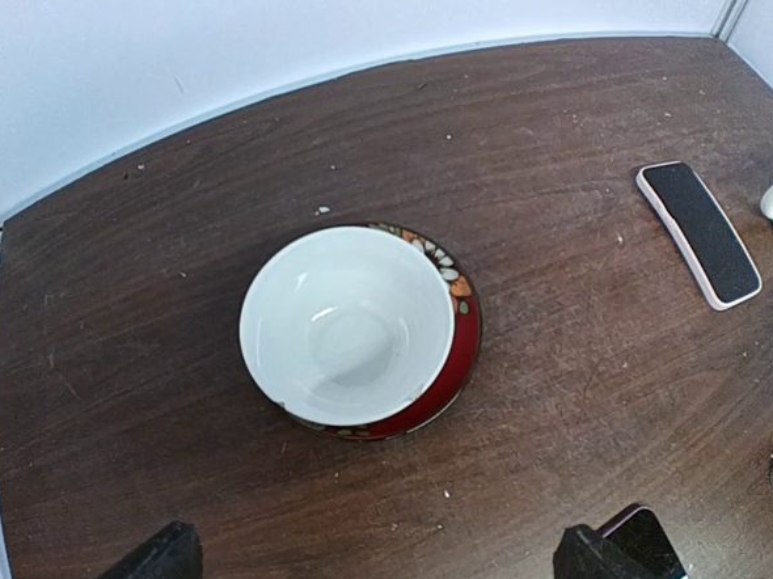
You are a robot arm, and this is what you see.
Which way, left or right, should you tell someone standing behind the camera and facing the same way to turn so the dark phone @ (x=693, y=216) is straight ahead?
Right

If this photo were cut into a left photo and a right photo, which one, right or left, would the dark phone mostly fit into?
Right

